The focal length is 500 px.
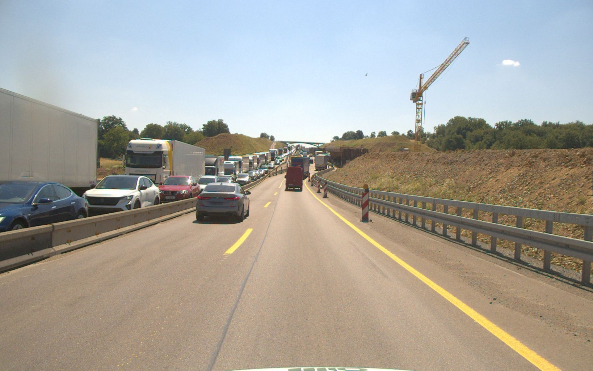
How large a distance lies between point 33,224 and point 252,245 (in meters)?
4.73

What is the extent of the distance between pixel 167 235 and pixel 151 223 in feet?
9.09

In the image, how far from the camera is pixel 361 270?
9.01 m

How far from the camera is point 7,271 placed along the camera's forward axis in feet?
26.6

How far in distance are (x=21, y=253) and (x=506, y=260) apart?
9.76 metres

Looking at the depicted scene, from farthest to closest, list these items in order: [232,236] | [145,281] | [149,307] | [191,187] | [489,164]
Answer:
[489,164] → [191,187] → [232,236] → [145,281] → [149,307]

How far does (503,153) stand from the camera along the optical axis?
3496cm

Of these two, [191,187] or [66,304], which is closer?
[66,304]

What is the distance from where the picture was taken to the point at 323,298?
6.69 m

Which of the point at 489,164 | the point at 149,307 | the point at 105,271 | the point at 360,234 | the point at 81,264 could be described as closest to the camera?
the point at 149,307

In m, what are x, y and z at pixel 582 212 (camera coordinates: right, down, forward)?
(10.47, 1.08, 18.57)

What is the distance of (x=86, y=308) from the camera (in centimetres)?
594

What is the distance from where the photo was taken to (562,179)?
76.9 ft

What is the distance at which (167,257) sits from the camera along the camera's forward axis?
10021 millimetres

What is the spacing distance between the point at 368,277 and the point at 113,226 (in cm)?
775

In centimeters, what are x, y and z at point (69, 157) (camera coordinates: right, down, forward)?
(-899, -91, 1937)

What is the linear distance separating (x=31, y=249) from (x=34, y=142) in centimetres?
899

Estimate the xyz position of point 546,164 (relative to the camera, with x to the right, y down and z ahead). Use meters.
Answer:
(13.22, -0.90, 26.86)

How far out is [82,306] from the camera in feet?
19.6

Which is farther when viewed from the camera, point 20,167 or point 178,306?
point 20,167

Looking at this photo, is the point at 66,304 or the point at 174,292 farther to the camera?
the point at 174,292

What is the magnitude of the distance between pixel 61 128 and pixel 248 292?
571 inches

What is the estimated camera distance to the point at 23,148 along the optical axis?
52.1 feet
